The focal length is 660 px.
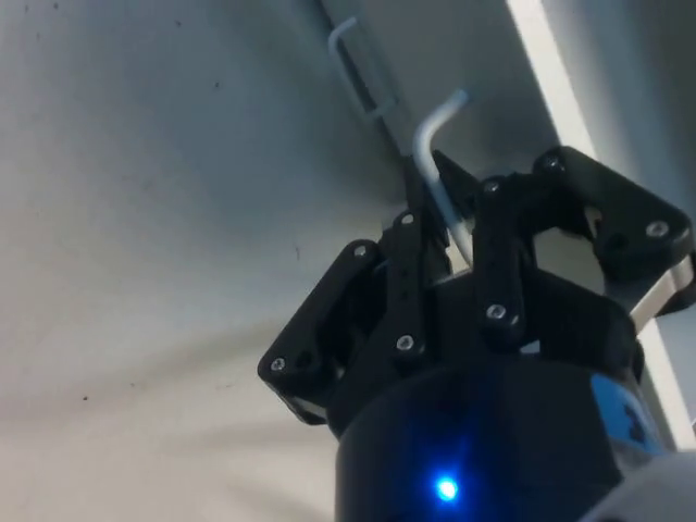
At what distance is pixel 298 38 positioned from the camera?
1.627ft

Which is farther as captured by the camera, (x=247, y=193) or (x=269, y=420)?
(x=269, y=420)

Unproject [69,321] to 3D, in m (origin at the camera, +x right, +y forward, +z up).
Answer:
(-0.199, 0.471, -0.034)

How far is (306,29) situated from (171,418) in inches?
12.46

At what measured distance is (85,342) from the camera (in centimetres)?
48.0

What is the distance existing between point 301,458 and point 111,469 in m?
0.16

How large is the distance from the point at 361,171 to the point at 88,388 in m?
0.27

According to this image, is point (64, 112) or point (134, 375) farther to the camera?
point (134, 375)

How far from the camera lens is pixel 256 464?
0.57 metres

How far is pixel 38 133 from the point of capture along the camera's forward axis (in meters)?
0.43

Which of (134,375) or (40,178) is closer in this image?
(40,178)

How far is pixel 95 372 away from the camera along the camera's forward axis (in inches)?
19.22

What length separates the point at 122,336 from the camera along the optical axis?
0.49 metres

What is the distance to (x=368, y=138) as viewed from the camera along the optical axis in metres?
0.54

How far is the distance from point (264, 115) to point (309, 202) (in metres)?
0.08

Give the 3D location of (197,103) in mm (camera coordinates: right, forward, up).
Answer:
(-109, 476, 121)

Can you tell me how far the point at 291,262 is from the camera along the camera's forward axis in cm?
54.0

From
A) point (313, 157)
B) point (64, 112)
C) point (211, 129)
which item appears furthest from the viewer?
point (313, 157)

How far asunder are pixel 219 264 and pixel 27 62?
0.19 m

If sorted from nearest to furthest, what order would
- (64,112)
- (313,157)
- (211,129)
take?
(64,112) < (211,129) < (313,157)

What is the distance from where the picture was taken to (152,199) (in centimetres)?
47.8

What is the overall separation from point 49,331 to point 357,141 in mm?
272

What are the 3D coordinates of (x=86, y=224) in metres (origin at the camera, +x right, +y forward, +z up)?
(-0.183, 0.461, 0.033)
